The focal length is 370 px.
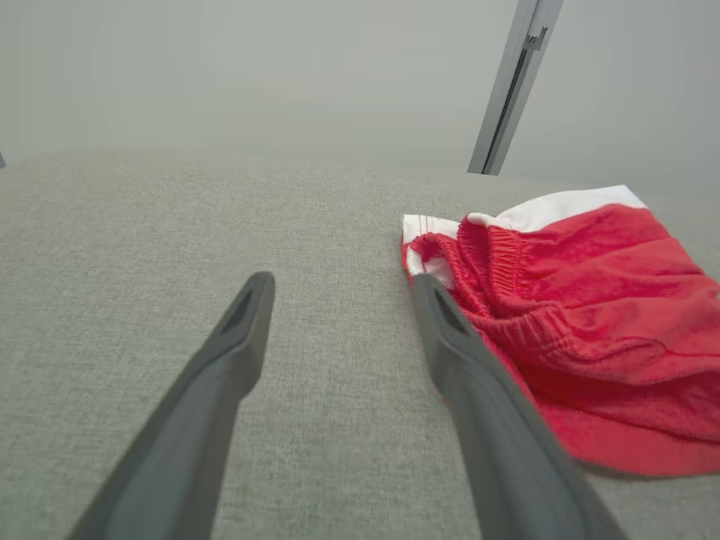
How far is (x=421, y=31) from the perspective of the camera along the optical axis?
0.574 meters

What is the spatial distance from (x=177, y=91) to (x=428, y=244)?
24.82 inches

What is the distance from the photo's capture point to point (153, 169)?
0.350m

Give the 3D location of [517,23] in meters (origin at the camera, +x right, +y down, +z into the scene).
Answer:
(0.250, -0.393, 0.568)

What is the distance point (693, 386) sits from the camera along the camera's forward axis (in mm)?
148

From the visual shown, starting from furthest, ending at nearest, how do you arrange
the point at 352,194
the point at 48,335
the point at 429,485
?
the point at 352,194 > the point at 48,335 > the point at 429,485

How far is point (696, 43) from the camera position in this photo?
56.9 cm

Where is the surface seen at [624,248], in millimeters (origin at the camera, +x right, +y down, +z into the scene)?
(149, -12, 207)

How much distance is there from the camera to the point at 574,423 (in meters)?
0.156

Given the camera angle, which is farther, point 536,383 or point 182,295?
point 182,295

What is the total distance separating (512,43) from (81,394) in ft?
2.328

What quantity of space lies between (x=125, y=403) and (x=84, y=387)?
2.3 centimetres

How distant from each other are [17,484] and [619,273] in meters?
0.276

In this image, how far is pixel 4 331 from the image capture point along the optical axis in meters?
0.180

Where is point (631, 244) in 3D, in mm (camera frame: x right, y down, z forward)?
(158, -15, 213)

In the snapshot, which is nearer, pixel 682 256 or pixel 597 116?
pixel 682 256

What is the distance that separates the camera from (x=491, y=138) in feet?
2.251

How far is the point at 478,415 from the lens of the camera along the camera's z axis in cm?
6.9

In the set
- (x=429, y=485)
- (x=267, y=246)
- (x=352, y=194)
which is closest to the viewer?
(x=429, y=485)

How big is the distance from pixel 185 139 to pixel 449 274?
26.05 inches

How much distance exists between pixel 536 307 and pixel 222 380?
0.490 ft

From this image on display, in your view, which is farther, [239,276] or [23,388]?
[239,276]

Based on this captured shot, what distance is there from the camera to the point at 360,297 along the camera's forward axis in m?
0.222
